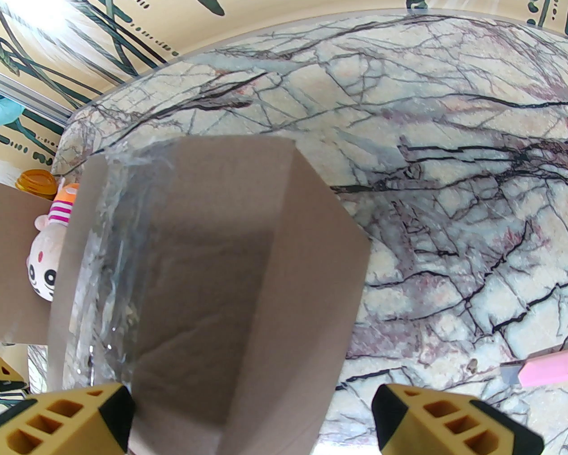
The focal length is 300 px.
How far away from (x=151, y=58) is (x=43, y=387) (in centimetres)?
67.3

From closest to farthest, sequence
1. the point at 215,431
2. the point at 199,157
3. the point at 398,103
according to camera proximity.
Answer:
the point at 215,431, the point at 199,157, the point at 398,103

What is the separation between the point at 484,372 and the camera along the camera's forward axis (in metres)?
0.173

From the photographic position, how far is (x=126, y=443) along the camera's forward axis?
70 mm

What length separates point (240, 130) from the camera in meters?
0.313

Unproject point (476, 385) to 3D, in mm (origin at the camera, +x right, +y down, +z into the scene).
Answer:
(158, 123, 172)

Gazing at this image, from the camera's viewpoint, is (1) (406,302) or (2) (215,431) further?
(1) (406,302)

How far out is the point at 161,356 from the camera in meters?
0.085

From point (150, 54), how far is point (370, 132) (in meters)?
0.406

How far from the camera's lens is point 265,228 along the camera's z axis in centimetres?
8.9

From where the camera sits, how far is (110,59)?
41.2cm

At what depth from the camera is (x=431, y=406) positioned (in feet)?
0.221

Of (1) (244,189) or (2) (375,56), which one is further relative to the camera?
(2) (375,56)

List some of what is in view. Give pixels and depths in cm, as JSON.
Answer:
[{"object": "orange-lidded jar", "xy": [35, 182], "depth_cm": 40.7}]

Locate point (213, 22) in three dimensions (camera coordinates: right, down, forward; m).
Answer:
(-0.095, -0.301, 0.353)

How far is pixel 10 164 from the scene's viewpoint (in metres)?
0.455

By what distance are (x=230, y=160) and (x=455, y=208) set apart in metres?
0.197
